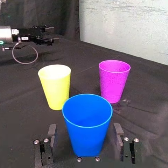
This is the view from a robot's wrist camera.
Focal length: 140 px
the yellow-green cup at 54,85 how wide
Measure in meters. No need to be exact. Format: JSON
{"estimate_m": 0.05}
Quick question, how long is the yellow-green cup at 54,85 (meters)? No need to be exact. Format: JSON
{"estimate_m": 0.10}
